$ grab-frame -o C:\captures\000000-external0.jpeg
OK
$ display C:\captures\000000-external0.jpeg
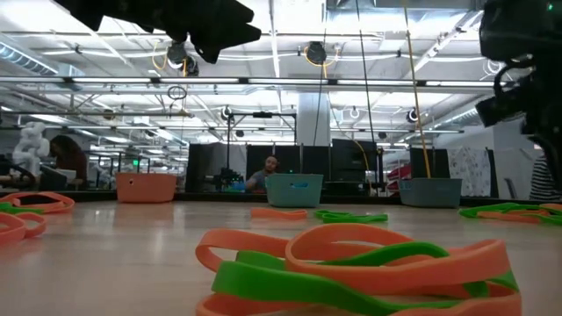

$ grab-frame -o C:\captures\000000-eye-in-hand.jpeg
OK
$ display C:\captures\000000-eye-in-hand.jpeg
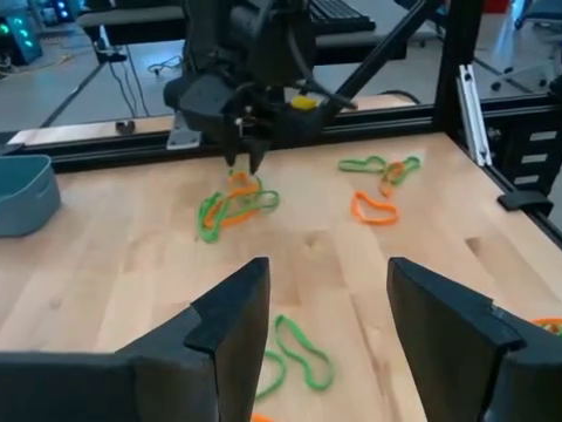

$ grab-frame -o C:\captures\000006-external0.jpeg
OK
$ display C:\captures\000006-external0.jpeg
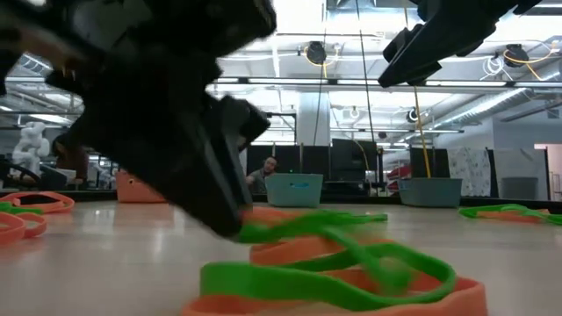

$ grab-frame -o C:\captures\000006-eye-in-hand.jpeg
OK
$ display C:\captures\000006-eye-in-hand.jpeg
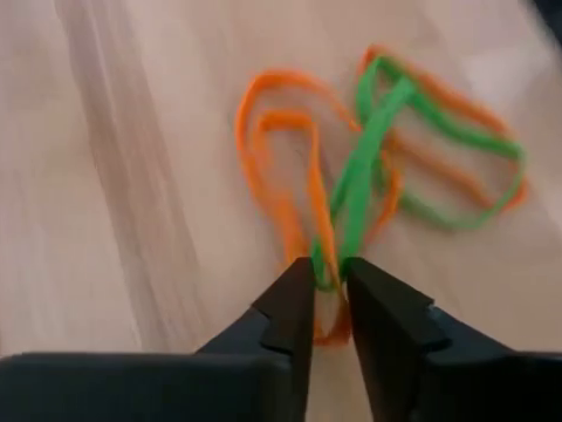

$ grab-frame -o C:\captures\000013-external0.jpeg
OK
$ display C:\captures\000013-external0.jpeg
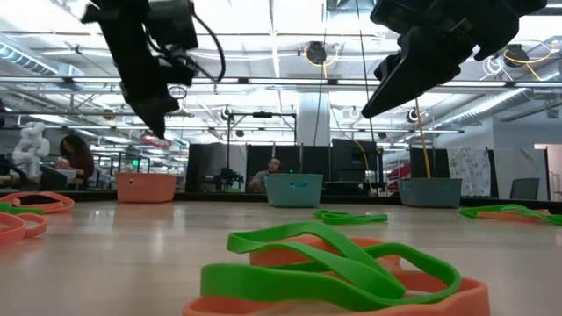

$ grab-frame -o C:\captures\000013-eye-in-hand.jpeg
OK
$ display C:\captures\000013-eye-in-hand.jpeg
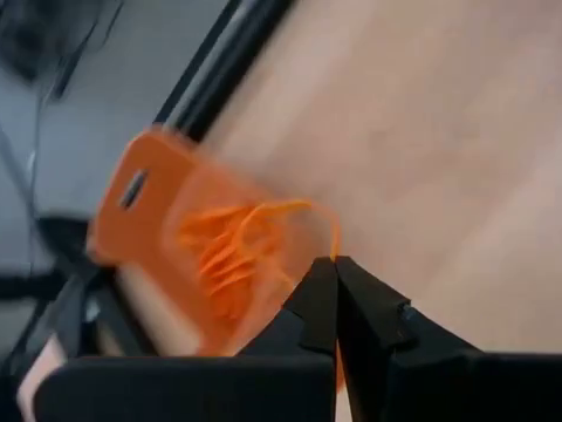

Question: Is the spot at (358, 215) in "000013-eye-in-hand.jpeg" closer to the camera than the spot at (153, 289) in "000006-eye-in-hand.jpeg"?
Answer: no

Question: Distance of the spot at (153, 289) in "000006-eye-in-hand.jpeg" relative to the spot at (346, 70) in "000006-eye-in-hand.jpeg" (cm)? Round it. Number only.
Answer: 10

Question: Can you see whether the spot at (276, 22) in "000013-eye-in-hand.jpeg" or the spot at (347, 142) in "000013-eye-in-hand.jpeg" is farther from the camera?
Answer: spot at (276, 22) in "000013-eye-in-hand.jpeg"

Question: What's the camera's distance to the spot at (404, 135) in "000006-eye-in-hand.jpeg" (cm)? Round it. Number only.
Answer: 13

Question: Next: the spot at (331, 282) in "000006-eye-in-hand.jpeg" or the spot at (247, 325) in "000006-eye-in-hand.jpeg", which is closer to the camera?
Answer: spot at (247, 325) in "000006-eye-in-hand.jpeg"

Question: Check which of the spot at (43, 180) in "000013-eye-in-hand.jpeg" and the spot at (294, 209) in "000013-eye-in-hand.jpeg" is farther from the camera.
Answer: spot at (43, 180) in "000013-eye-in-hand.jpeg"

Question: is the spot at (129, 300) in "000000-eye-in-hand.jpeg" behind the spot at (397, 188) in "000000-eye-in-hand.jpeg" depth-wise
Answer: no

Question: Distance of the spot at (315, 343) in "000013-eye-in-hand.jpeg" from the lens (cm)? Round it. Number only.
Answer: 6

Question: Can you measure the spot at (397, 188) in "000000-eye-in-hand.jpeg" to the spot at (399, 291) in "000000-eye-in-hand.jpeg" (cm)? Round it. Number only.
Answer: 41

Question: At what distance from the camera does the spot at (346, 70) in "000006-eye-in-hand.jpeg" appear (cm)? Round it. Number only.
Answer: 14

